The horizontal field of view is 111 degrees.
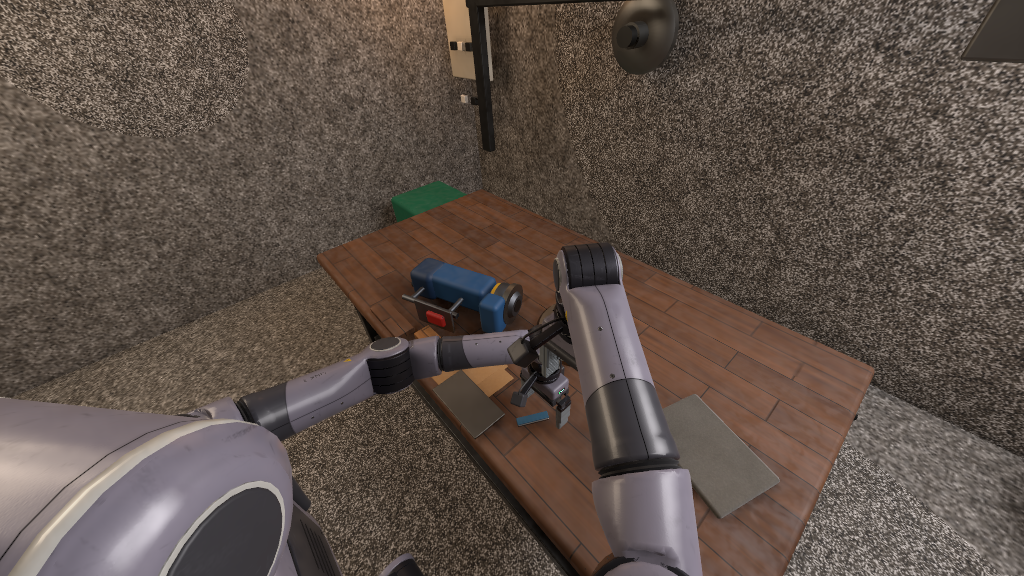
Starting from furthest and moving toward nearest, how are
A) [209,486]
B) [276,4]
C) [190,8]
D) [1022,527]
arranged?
[276,4]
[190,8]
[1022,527]
[209,486]

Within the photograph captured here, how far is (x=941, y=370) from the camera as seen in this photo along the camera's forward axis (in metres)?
1.447

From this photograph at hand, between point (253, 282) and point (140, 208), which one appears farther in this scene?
point (253, 282)

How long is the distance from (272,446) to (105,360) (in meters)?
2.860

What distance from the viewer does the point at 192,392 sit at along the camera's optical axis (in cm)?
184.2

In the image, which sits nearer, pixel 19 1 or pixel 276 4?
pixel 19 1

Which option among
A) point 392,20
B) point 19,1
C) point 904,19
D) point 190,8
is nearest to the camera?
point 904,19

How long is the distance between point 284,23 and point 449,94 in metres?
1.094

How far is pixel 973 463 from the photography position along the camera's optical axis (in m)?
1.378

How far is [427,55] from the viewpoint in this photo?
2.499 meters

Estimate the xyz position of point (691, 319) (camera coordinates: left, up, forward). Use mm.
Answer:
(-528, -93, 1056)

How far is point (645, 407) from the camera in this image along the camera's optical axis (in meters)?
0.281

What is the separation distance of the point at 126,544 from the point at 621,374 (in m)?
0.290

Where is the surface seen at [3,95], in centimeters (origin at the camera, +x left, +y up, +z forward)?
(208.3, 78.9, 147.1)

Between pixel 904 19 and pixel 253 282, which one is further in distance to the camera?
pixel 253 282

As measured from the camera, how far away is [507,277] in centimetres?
126.3

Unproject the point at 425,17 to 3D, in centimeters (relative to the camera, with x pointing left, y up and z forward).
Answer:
(57.4, 179.6, 238.3)

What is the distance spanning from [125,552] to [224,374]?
2285mm

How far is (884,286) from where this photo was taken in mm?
1462

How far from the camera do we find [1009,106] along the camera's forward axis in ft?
3.467

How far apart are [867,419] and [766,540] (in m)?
1.408

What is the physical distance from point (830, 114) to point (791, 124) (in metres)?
0.122

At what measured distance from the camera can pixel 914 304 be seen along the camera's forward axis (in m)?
1.418
